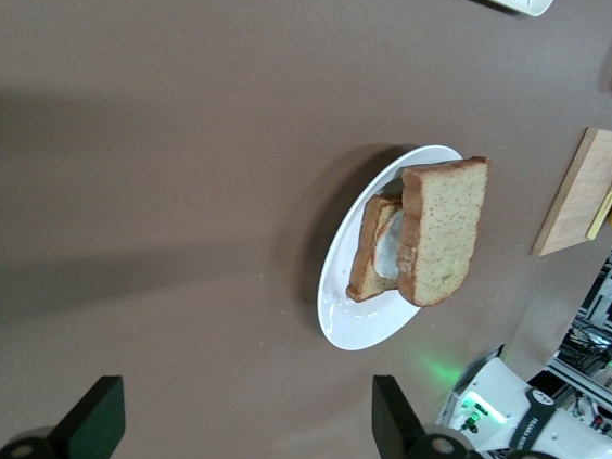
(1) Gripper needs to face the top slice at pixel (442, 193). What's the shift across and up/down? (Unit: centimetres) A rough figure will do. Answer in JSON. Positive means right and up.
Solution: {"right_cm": 16, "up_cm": 7}
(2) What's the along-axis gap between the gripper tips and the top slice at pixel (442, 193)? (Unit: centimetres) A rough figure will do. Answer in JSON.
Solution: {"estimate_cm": 21}
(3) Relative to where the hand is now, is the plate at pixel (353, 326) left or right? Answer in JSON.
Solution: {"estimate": "right"}
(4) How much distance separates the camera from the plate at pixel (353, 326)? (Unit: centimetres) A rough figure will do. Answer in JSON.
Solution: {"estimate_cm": 44}
